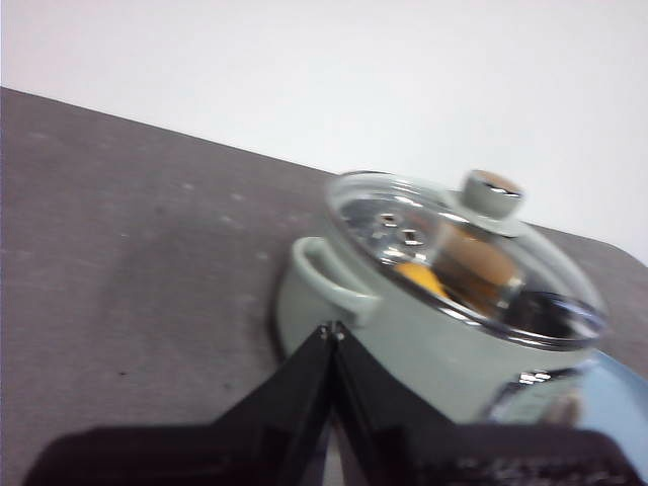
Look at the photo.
(1) So how far away from us is the steamer seen at x=425, y=324 in this picture?
Solution: Measured from the camera, the steamer seen at x=425, y=324 is 27.5 cm away.
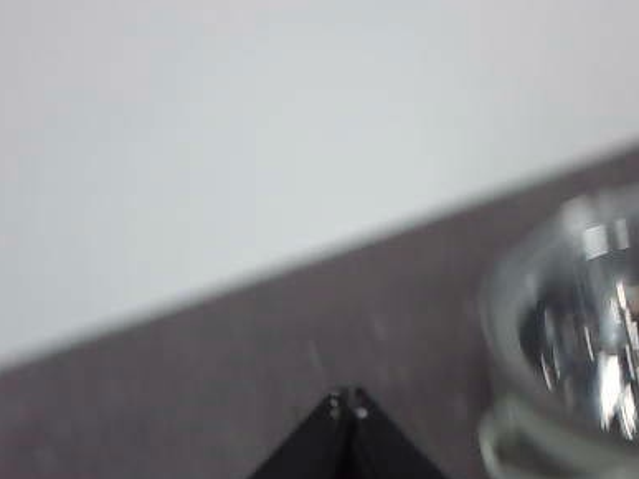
(2) So how far away from us is pixel x=443, y=154 in this picture?
Solution: Measured from the camera, pixel x=443, y=154 is 82.7 cm away.
